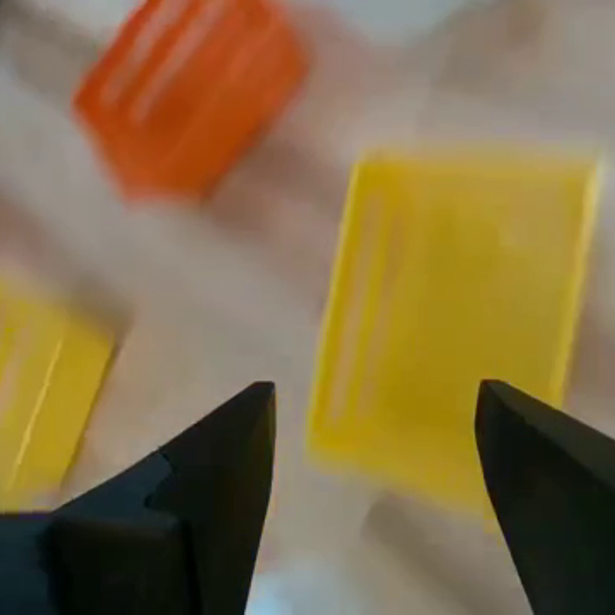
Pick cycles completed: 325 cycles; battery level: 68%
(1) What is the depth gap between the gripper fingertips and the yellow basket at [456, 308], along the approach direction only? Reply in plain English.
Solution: In the pointing direction, the distance still to close between the jaws and the yellow basket at [456, 308] is 18.9 cm.
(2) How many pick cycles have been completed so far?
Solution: So far, 325 pick cycles have been completed.
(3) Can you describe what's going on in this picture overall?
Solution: Two dark gripper fingers reach in from the bottom of a blurry view over a pale, mottled surface. A large yellow rectangular object with slots lies on the right, another yellow object is cut off at the left edge, and a slotted orange one sits near the top left.
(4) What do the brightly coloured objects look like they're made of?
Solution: Probably plastic
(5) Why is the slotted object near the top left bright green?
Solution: It isn't green; the slotted object near the top left is orange.
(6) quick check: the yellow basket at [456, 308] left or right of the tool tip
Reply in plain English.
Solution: The yellow basket at [456, 308] is positioned to the gripper's right.
